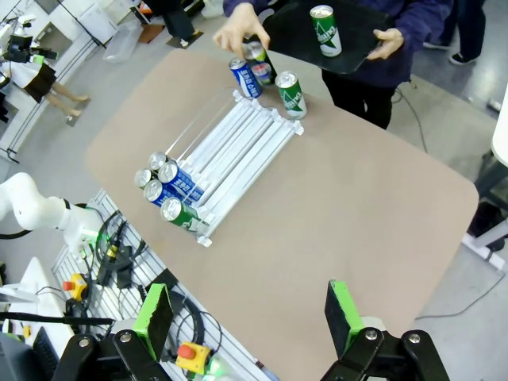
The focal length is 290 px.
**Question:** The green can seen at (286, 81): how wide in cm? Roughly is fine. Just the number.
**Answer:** 5

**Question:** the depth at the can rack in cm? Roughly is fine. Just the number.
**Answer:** 76

